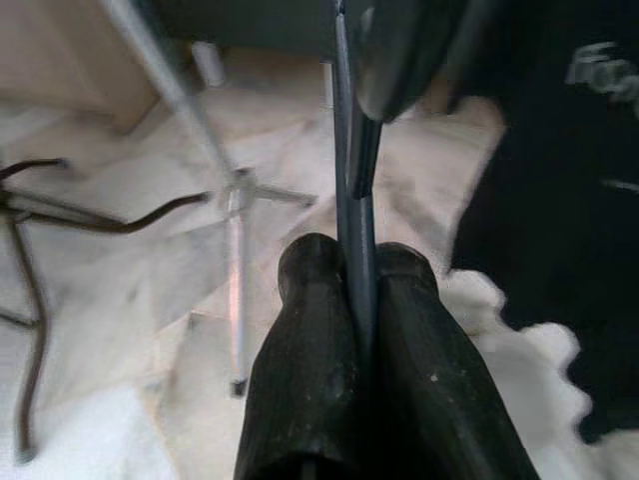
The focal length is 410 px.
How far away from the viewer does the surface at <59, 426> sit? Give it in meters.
The surface at <59, 426> sits about 0.748 m away.
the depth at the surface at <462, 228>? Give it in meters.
Somewhere near 0.645 m.
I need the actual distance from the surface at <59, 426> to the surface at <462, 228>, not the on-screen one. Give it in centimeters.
Around 80.5 cm, point to point.
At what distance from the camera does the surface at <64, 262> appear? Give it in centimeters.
About 94.1 cm.
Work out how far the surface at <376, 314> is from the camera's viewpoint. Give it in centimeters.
Maybe 7.5 cm.
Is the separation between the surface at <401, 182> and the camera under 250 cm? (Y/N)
Y
